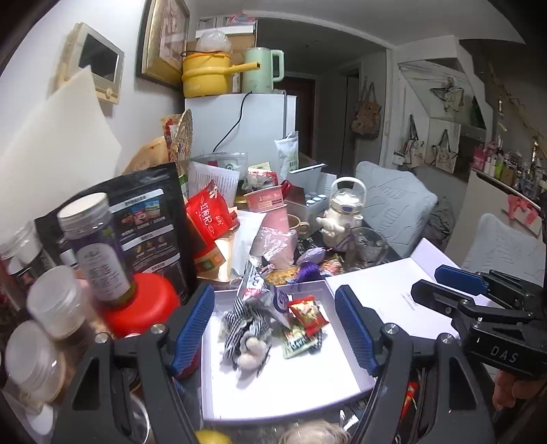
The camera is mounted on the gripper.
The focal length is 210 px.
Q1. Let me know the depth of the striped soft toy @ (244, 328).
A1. Around 27.0 cm

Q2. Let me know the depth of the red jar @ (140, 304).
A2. Around 19.2 cm

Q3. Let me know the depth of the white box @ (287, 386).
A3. Around 24.7 cm

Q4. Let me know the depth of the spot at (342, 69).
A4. Around 220.2 cm

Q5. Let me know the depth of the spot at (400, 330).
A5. Around 7.0 cm

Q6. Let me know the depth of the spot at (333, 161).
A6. Around 323.4 cm

